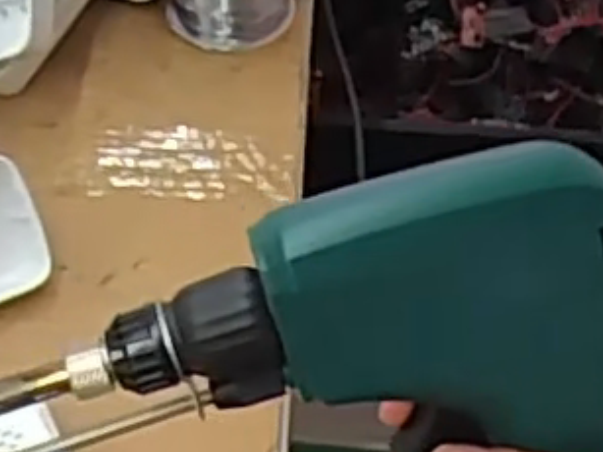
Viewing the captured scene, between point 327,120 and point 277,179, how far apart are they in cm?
32.8

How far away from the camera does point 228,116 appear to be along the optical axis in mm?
576

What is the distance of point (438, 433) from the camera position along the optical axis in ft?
0.974

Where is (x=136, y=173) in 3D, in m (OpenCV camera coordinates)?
(-0.075, -0.023, 0.548)

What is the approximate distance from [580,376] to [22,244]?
28.2cm

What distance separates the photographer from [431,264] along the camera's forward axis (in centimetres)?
25.9

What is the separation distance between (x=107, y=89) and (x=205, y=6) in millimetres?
62

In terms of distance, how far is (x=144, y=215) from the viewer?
53.1 centimetres

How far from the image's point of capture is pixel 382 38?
1038mm

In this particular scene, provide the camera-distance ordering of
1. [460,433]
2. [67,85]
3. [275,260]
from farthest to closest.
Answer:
[67,85]
[460,433]
[275,260]

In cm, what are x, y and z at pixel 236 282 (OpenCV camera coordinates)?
(-1.4, 1.2, 26.4)

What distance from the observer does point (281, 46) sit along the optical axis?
61.5 cm

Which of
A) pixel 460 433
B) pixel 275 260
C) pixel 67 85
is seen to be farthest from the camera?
pixel 67 85

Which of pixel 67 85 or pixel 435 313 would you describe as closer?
pixel 435 313

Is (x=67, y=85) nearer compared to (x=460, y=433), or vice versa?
(x=460, y=433)

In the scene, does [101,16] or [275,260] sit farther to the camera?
[101,16]

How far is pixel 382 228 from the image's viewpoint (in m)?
0.256

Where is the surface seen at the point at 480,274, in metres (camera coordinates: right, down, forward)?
(0.039, 0.011, 0.262)

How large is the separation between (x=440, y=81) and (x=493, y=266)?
76.7cm

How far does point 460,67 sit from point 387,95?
4.05 inches

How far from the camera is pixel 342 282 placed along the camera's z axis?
25.6 cm

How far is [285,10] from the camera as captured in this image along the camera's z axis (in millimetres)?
610

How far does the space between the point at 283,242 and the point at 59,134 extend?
331mm
